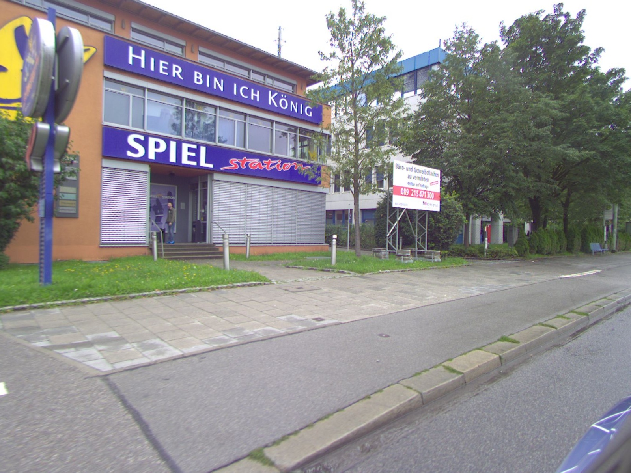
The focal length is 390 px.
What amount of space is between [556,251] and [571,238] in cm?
382

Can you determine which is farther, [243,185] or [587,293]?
[243,185]

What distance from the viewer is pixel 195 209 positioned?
18.2 meters

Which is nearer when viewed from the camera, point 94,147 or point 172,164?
point 94,147

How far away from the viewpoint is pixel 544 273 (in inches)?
539

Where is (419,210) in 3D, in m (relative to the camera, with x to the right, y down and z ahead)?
(4.16, -1.01, 15.98)

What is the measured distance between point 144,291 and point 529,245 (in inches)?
730

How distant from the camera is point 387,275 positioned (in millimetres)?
10644

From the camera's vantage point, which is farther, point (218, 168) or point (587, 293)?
point (218, 168)

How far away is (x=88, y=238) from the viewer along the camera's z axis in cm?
1328

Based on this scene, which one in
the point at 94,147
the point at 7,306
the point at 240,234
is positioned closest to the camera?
the point at 7,306

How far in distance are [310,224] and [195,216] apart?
600 cm

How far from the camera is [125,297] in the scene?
6226 mm

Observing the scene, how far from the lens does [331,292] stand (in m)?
7.79

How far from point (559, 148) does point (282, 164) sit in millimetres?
12410

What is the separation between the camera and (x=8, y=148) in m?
8.74

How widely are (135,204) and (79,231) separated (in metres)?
2.19

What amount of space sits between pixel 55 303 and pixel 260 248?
42.4 ft

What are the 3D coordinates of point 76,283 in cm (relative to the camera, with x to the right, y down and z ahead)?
(-397, 75, 628)

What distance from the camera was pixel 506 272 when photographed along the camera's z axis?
13.0 metres

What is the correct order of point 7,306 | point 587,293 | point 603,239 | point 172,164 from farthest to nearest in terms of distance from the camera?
point 603,239 > point 172,164 > point 587,293 > point 7,306

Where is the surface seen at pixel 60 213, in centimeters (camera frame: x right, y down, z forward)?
(-858, -73, 1266)

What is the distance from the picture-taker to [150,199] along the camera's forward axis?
16.9 metres
